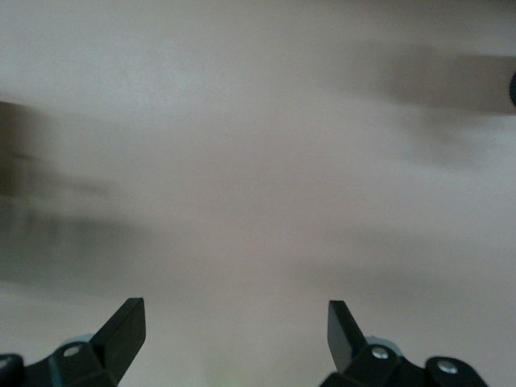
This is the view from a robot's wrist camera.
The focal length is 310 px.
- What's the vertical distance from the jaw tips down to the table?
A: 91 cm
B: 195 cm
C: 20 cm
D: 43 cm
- D
